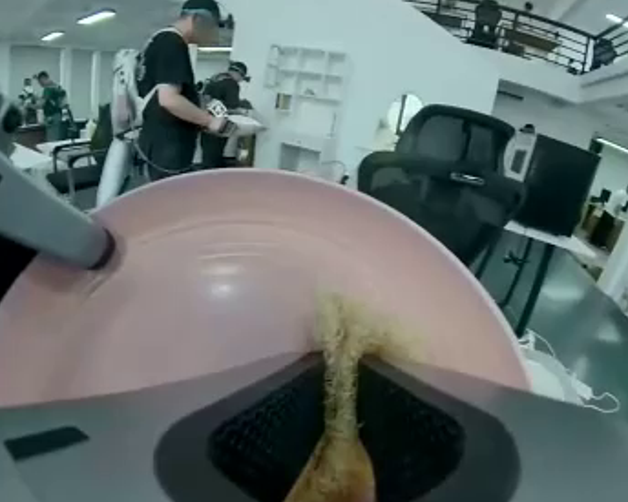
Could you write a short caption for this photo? A robot's wrist camera looks over a round pink dish in a busy, open workspace.
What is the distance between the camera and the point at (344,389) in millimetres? Roughly 108 millimeters.
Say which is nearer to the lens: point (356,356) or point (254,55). Point (356,356) sits closer.
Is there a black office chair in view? Yes, there is a black office chair behind the dish.
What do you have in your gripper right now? I'm holding a yellowish-brown object with a frayed, fibrous end.
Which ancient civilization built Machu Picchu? Machu Picchu was built by the Inca civilization.
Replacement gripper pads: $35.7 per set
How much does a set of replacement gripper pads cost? A set of replacement gripper pads costs $35.7.
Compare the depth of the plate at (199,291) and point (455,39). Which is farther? Point (455,39) sits farther back.
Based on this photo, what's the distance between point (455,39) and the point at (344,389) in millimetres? About 3721 millimeters, straight-line.
